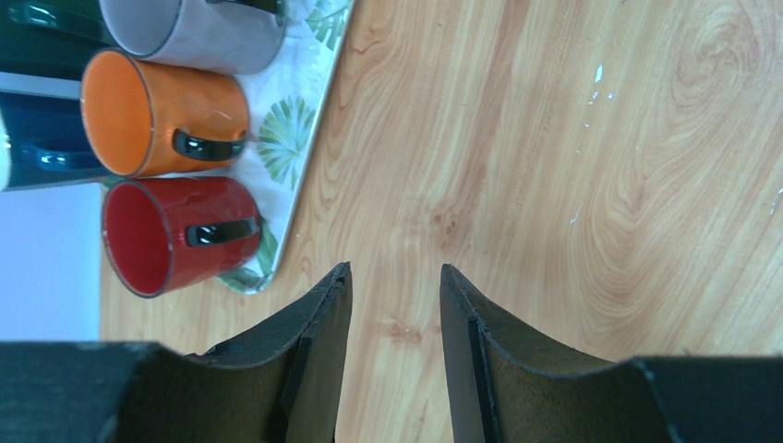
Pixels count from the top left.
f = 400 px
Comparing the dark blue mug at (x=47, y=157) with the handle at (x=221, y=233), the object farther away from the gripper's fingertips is the dark blue mug.
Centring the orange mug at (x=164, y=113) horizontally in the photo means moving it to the right.
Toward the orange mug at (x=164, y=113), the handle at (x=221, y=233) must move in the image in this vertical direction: up.
